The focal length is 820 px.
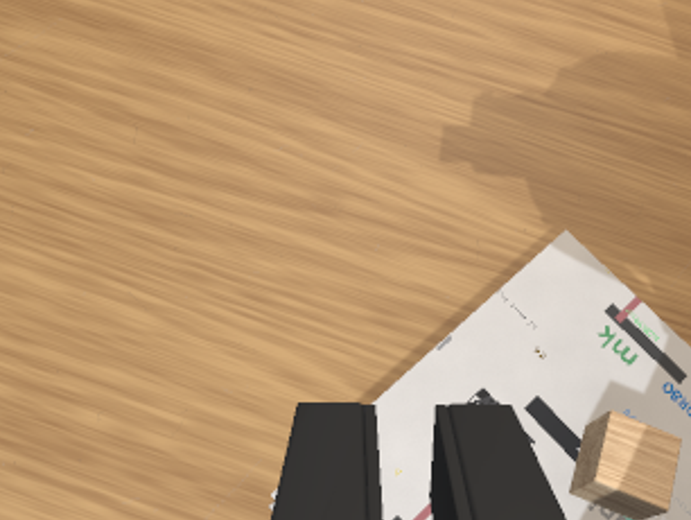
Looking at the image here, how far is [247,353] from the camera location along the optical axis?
17.02 inches

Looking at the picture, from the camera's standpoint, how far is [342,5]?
0.534m

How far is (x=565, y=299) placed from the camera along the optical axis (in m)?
0.424

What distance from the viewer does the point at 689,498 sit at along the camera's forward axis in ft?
1.276

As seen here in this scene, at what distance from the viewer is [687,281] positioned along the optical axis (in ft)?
1.565

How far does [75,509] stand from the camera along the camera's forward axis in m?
0.394

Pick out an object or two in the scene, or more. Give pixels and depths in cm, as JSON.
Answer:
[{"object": "cube", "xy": [626, 466], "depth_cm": 35.8}, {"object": "book", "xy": [556, 385], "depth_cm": 40.5}]

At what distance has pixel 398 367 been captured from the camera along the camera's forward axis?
0.438 meters

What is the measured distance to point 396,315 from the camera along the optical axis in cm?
45.0
